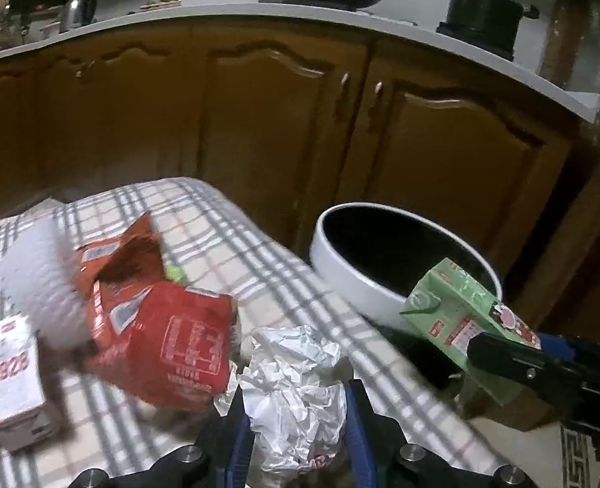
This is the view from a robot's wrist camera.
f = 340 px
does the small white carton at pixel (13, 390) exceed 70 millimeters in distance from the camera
Yes
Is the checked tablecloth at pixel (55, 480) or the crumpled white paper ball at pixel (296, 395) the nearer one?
The crumpled white paper ball
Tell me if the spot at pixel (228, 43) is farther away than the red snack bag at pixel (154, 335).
Yes
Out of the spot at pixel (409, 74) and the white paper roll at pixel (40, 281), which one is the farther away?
The spot at pixel (409, 74)
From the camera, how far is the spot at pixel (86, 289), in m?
0.168 meters
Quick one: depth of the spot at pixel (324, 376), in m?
0.114 meters
